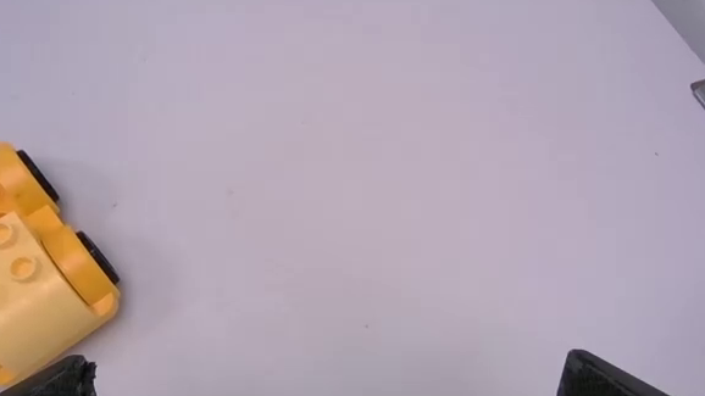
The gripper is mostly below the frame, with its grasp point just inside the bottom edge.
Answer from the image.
the pale yellow block located at (7, 290) L-R distance from jaws:
Left by 4.4 in.
the pale yellow block located at (7, 290) range from camera:
6.5 in.
